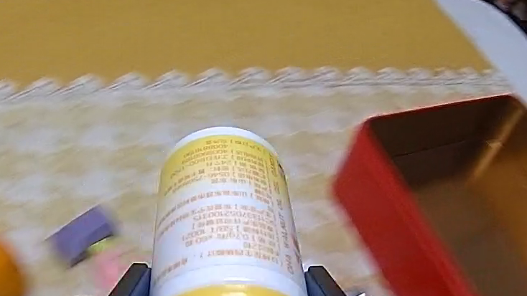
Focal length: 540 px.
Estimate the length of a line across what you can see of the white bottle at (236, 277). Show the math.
Real size ≈ 3.8 cm
Edge pixels: (152, 277), (303, 277)
Apparent size = 303 − 152 = 151 px
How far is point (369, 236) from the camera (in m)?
0.345
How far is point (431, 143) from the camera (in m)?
0.410
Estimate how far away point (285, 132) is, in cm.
41.9
